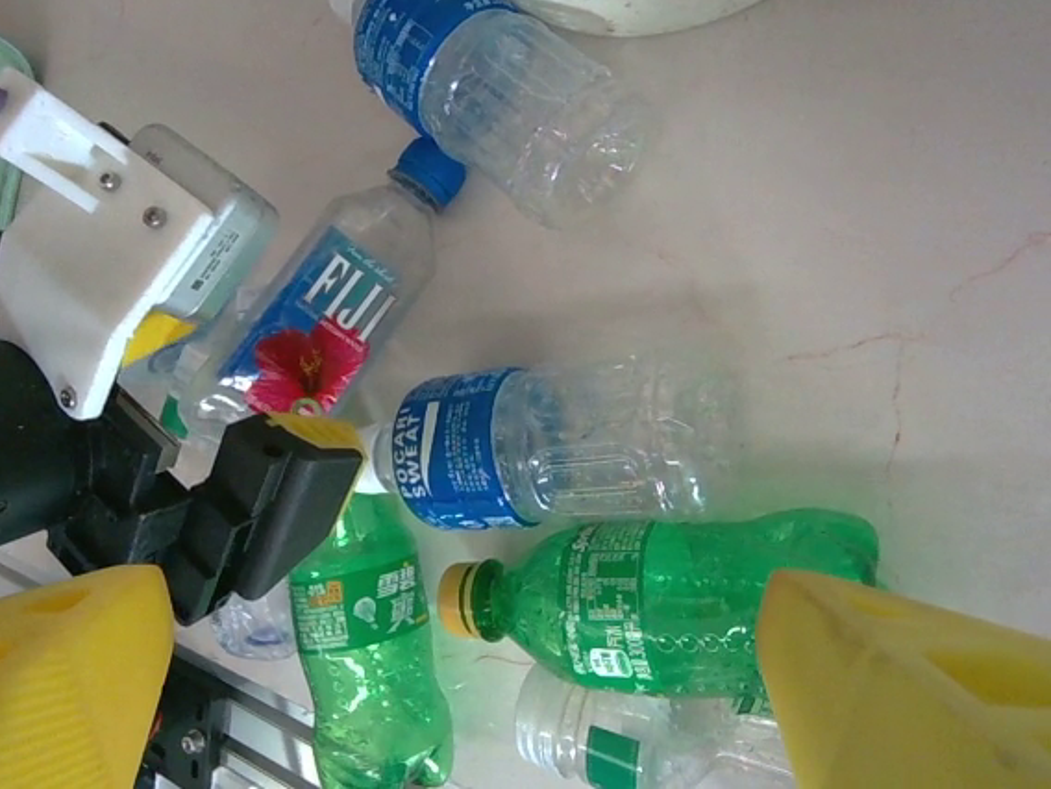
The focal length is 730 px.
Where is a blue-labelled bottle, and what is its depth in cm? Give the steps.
Position in the image: (478, 58)
Endpoints: (433, 138), (526, 18)
Span in pixels = √((526 - 433)² + (138 - 18)²) = 152 px
True span ≈ 5.7 cm
Depth = focal length · true span / span in pixels = 730 · 5.7 / 152 = 27.4 cm
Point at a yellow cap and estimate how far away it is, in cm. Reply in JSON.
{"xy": [456, 601], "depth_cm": 29.1}
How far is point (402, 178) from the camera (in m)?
0.33
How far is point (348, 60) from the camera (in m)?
0.38
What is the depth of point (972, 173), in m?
0.24
